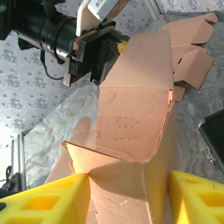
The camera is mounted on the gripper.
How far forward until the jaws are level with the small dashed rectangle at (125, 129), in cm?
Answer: 0.8 cm
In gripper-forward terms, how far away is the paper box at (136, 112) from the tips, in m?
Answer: 0.015 m
